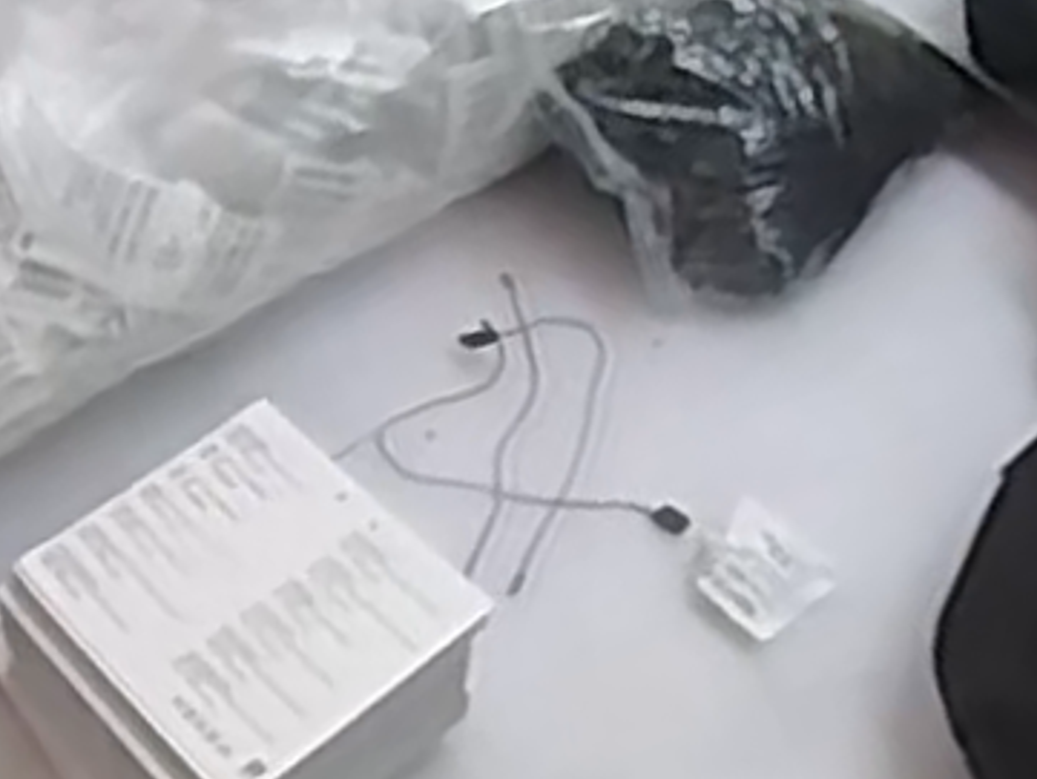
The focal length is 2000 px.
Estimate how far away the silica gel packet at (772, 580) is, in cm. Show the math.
Edge pixels: (707, 533), (800, 618)
Real size ~ 3.8 cm
Size in pixels = sqrt((800 - 707)**2 + (618 - 533)**2) = 126 px
Distance from the camera = focal length * real size / size in pixels = 2000 * 3.8 / 126 = 60.3 cm
